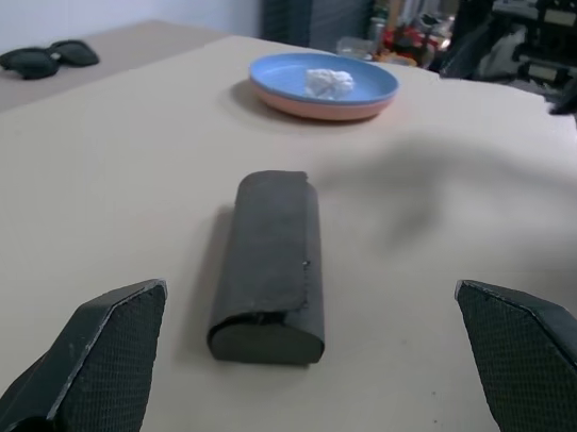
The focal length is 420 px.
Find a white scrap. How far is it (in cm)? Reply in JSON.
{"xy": [326, 84], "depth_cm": 49.4}
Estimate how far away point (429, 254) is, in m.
0.305
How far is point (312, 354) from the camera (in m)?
0.217
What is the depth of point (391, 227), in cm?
33.0
